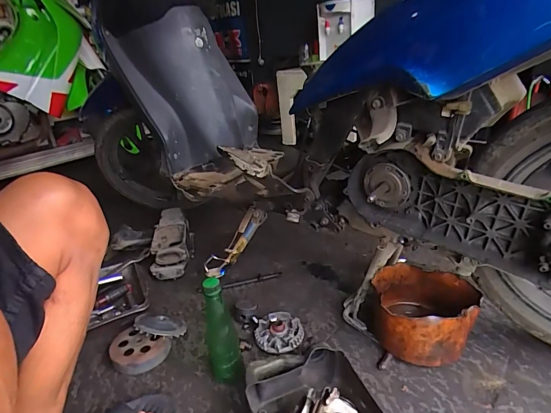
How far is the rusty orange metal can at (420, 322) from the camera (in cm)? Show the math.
Edges: (374, 311), (479, 311)
Real span: about 20.9 cm
Apparent span = 479 - 374 = 105 px
Focal length: about 360 px
Distance = focal length * real span / apparent span = 360 * 20.9 / 105 = 71.7 cm
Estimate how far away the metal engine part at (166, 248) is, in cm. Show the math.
Edges: (170, 208), (169, 279)
Real span: about 21.6 cm
Apparent span = sqrt((170 - 169)^2 + (279 - 208)^2) = 71 px
Distance = focal length * real span / apparent span = 360 * 21.6 / 71 = 109.5 cm
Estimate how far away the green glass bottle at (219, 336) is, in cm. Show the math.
Edges: (210, 277), (229, 382)
Real span: about 19.1 cm
Apparent span = sqrt((229 - 210)^2 + (382 - 277)^2) = 107 px
Distance = focal length * real span / apparent span = 360 * 19.1 / 107 = 64.3 cm
